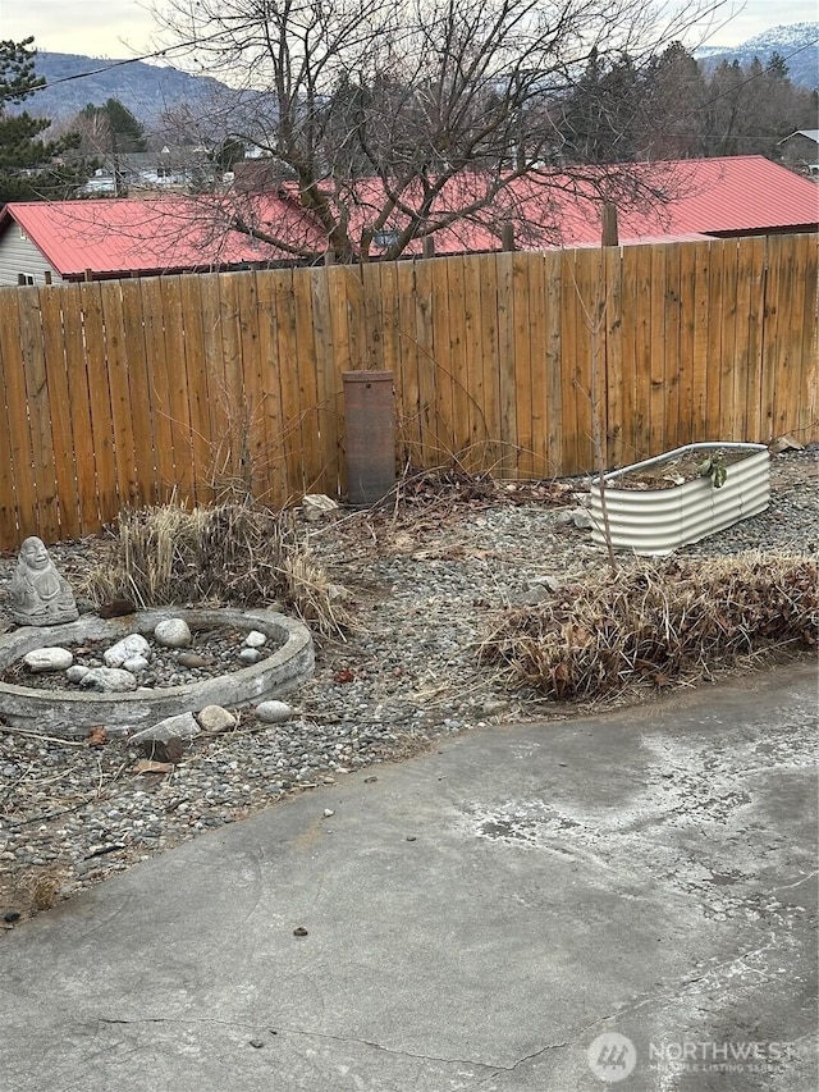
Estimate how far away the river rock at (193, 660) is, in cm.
555.9
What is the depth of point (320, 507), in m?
8.27
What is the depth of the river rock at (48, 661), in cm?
545.7
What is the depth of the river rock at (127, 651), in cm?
560.2
